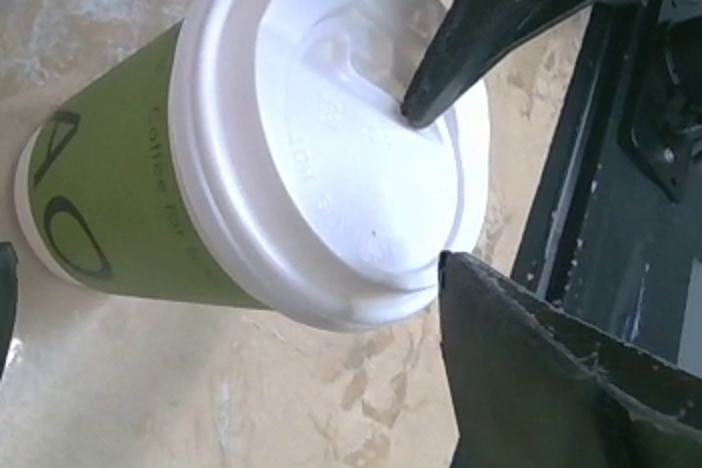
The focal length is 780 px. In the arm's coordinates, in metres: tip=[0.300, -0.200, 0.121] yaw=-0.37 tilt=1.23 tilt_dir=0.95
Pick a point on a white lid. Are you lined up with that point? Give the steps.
White lid: pixel (327, 205)
Where the gripper would land if lowered straight down: (223, 269)
Gap right in the picture ≈ 0.018 m
Gap up in the picture ≈ 0.014 m
Picture right, in the arm's axes = (cos(yaw), sin(yaw)) = (cos(-0.37), sin(-0.37)) = (0.932, -0.362)
Picture up, in the arm's axes = (-sin(yaw), cos(yaw)) = (0.362, 0.932)
Move = gap right × picture right + gap up × picture up = 0.018 × (0.932, -0.362) + 0.014 × (0.362, 0.932) = (0.022, 0.007) m
Target = tip + move = (0.300, -0.200) + (0.022, 0.007) = (0.322, -0.193) m
Distance to move = √(0.022² + 0.007²) = 0.023 m
Lined up (within 0.02 m)? 0.023 ≥ 0.02, so no
